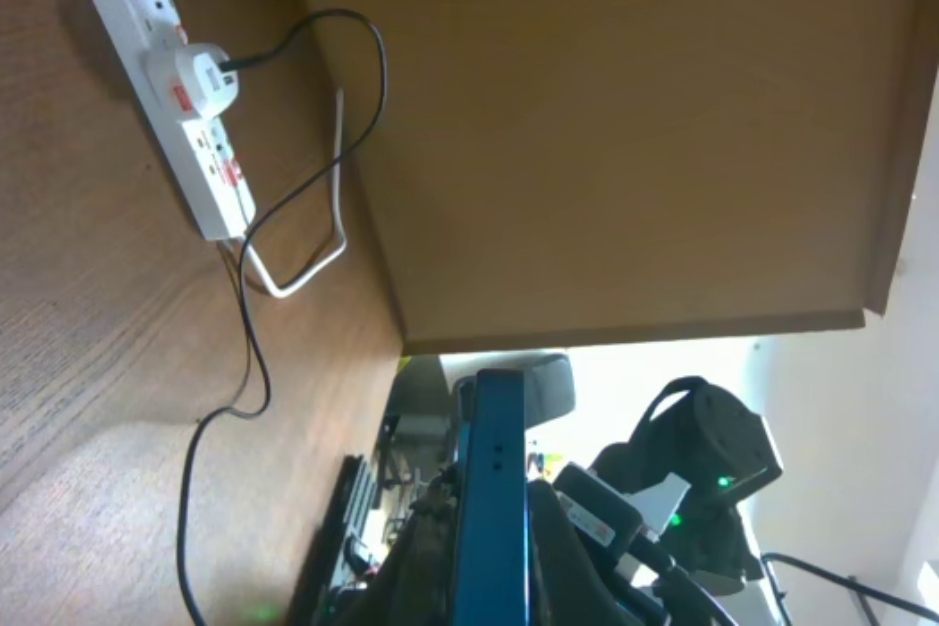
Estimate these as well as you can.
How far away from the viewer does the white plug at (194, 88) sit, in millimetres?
415 millimetres
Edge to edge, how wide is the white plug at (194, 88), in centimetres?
6.4 centimetres
